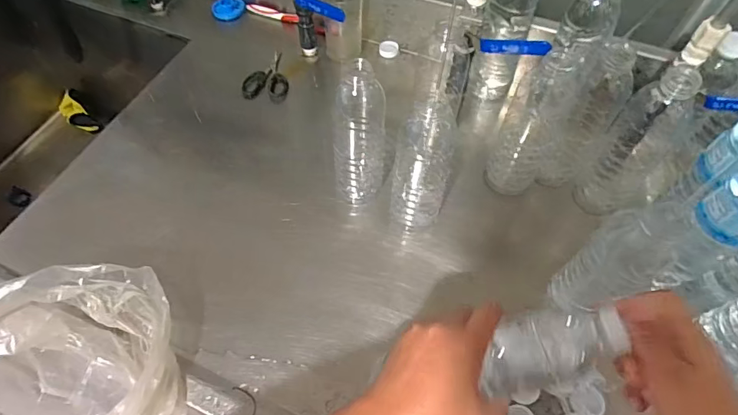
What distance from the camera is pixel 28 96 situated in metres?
1.107

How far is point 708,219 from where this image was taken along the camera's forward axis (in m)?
0.451

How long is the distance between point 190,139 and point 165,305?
316 millimetres

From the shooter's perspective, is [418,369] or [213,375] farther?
[213,375]

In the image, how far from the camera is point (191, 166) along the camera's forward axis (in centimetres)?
70.6

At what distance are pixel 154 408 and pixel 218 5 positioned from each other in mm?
662

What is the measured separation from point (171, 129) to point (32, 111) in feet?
2.347

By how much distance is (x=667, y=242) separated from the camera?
36.1 centimetres

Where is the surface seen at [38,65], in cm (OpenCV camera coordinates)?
(-81.9, -35.3, 109.3)

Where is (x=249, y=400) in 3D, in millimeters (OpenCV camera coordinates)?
(-125, 200, 466)

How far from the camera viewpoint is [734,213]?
42.8cm

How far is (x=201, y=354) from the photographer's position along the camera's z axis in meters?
0.493

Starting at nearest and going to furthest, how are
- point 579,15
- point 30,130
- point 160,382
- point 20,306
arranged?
point 160,382
point 20,306
point 579,15
point 30,130

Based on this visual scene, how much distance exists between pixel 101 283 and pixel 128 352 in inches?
3.11

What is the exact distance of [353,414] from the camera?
12.77 inches

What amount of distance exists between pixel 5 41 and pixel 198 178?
742 mm

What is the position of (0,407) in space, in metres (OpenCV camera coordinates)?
(-0.580, 0.314, 0.696)

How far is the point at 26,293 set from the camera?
0.463 m

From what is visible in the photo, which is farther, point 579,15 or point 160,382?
point 579,15

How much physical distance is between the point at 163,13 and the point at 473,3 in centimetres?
58.4

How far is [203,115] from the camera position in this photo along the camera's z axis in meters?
0.698

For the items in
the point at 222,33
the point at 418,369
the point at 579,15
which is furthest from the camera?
the point at 222,33
